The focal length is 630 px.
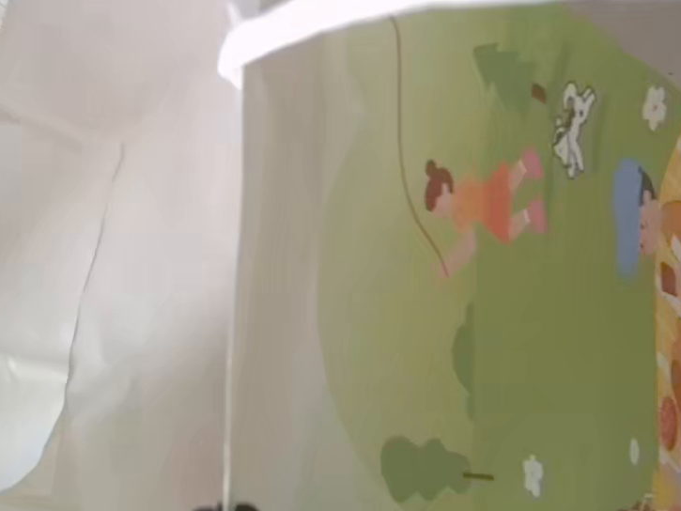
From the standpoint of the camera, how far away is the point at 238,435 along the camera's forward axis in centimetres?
11.0

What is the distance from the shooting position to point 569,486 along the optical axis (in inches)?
7.50

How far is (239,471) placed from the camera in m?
0.109

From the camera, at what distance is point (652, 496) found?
0.745ft

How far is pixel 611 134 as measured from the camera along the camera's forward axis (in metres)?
0.211

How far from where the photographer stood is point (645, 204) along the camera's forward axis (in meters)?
0.226

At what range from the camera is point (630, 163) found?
21.9 cm

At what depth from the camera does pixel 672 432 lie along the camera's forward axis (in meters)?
0.237
